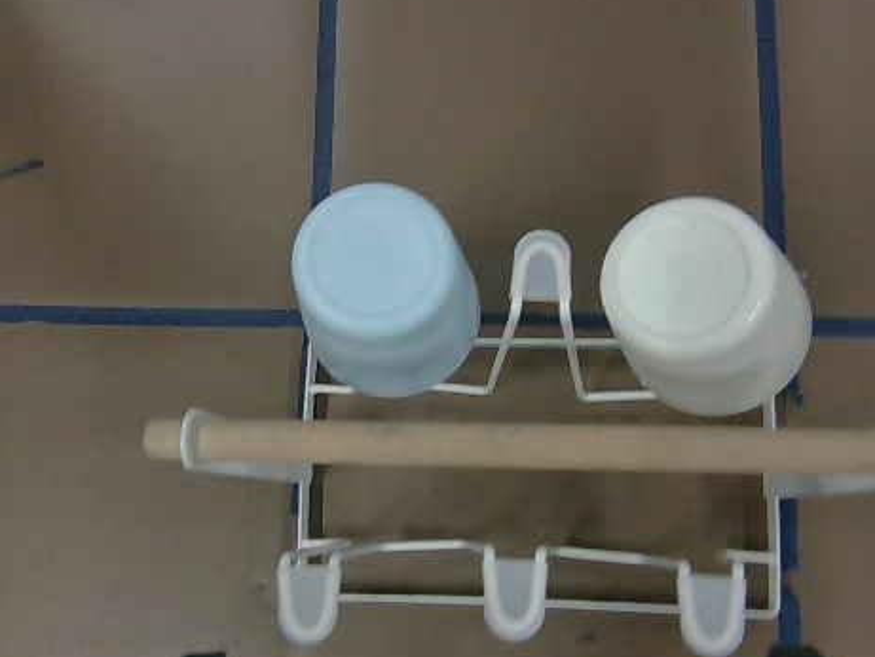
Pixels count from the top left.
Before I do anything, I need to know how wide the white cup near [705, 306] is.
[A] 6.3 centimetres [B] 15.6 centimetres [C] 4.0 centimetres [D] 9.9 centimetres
[A]
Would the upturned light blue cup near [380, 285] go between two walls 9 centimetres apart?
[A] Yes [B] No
[A]
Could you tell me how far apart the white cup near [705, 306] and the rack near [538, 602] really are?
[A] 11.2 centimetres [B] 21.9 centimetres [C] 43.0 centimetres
[A]
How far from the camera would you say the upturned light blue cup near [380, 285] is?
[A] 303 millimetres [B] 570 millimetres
[A]
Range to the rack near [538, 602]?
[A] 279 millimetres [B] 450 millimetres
[A]
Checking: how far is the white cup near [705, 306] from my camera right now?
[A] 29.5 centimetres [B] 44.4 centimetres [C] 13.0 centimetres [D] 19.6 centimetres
[A]
